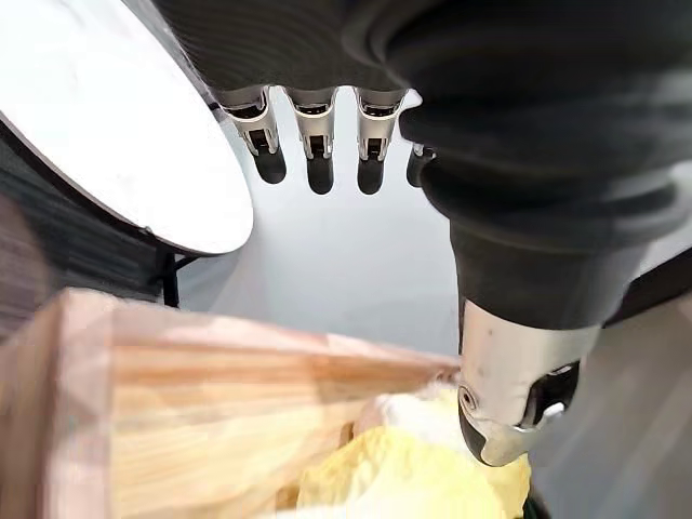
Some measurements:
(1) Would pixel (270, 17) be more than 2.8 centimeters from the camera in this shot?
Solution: yep
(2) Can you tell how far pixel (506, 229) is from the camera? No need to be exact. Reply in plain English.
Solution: Approximately 6 centimeters.
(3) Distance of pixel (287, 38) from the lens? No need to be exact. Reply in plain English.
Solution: Estimated at 7 centimeters.
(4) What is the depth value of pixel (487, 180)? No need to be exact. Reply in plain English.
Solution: Close to 6 centimeters.
